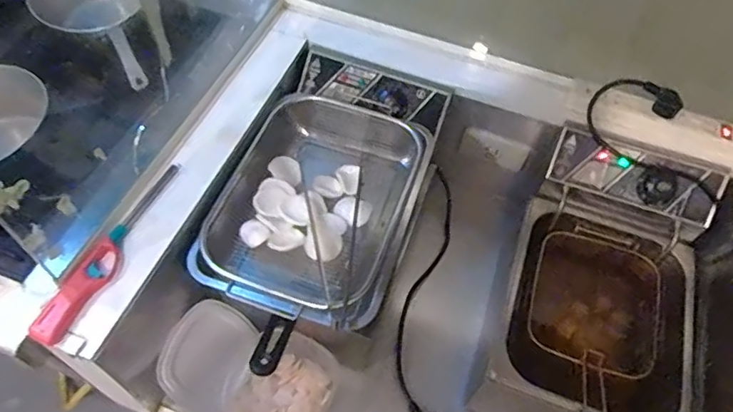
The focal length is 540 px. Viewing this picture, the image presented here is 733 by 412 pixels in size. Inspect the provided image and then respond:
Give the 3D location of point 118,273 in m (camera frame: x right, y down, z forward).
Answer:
(-0.303, 0.082, 0.661)

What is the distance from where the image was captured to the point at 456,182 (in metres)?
1.012

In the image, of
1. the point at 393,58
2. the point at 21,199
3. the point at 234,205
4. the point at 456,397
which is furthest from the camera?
the point at 393,58

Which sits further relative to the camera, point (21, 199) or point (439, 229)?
point (439, 229)

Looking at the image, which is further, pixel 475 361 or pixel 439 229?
pixel 439 229

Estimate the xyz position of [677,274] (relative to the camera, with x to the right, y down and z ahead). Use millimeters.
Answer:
(483, 106, 843)

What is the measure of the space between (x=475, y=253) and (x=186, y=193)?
20.57 inches

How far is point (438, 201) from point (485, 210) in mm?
88

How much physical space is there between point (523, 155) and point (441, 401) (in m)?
0.457

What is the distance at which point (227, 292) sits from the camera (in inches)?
27.23

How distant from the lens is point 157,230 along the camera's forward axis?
2.286 feet

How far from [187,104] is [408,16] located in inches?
17.28

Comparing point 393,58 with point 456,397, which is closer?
point 456,397

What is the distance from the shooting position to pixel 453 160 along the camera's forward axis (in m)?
1.003

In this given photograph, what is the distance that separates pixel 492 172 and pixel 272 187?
424mm

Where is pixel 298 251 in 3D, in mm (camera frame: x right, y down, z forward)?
(-98, 65, 783)

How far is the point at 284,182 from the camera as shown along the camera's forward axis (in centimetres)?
81.7

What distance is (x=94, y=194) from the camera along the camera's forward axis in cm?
76.4

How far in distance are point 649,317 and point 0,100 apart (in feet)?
3.397

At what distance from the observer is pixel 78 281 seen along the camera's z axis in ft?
2.108

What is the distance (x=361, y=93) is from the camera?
0.901 m

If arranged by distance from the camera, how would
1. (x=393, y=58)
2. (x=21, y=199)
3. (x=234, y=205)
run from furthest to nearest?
(x=393, y=58) > (x=234, y=205) > (x=21, y=199)

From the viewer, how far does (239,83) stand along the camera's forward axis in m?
0.851
